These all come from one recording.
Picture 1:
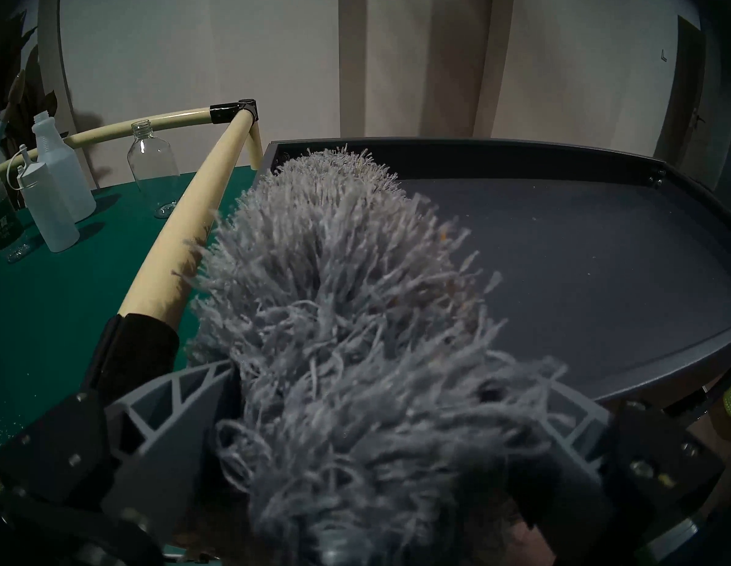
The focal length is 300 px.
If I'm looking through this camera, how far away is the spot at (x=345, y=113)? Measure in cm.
143.5

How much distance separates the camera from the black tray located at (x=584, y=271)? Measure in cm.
27.5

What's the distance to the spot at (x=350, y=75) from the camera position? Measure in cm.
132.5

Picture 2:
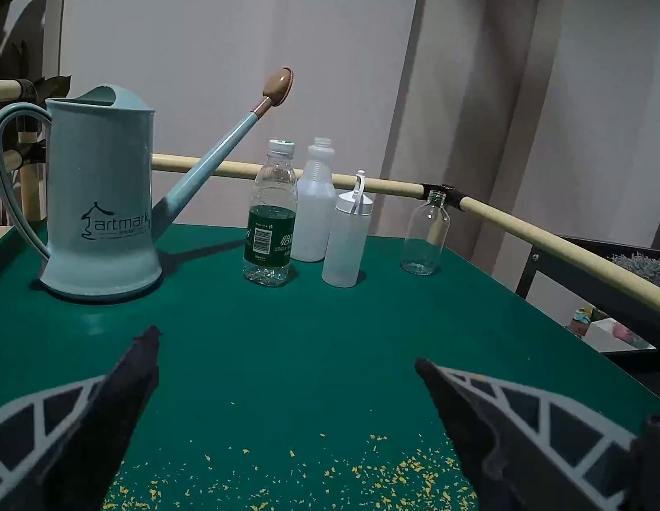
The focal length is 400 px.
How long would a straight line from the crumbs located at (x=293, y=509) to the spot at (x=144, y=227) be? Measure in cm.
32.6

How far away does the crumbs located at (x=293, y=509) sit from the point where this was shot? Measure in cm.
23.1

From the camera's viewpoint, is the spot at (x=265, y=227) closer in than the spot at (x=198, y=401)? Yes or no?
No.

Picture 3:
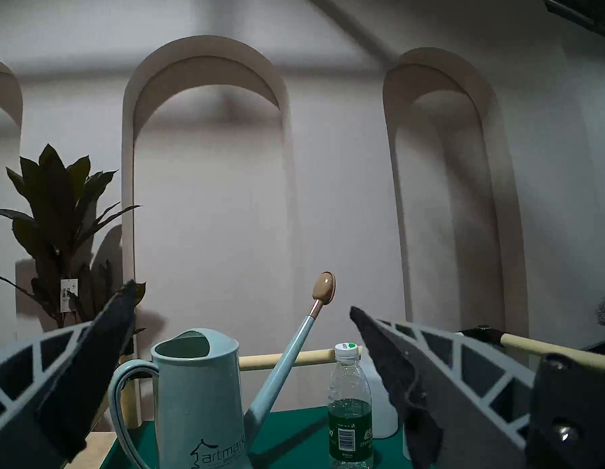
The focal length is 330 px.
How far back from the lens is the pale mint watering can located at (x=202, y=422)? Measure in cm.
34.7

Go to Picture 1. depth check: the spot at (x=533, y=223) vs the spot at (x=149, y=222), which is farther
spot at (x=149, y=222)

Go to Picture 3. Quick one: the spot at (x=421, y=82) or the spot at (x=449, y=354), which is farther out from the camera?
spot at (x=421, y=82)

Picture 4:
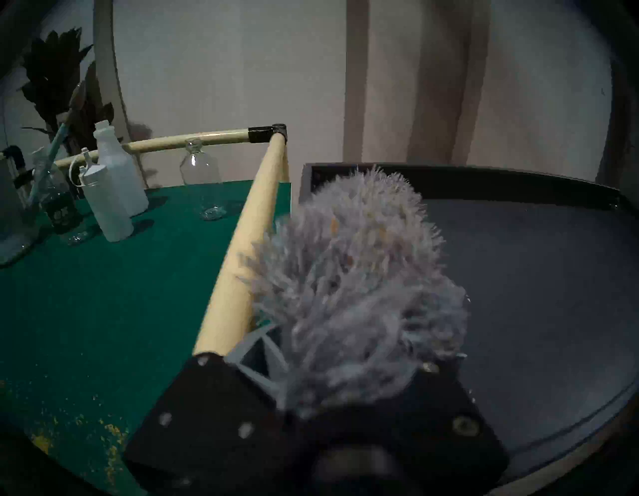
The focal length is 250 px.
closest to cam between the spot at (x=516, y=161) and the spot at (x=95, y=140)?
spot at (x=95, y=140)

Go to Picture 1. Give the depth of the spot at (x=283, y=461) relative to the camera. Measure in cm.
6.3

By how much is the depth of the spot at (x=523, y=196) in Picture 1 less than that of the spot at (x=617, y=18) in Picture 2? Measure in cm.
142.5

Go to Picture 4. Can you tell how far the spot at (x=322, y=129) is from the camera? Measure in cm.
127.0

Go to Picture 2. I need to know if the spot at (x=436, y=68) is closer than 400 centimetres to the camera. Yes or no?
Yes.

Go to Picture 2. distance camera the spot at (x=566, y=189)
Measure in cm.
208.4

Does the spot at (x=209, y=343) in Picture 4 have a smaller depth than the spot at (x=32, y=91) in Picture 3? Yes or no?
Yes.

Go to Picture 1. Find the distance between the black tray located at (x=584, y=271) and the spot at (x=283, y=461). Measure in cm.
32.0

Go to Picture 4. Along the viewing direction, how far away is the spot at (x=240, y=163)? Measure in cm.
148.9

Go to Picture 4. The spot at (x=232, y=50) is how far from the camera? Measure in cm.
113.0

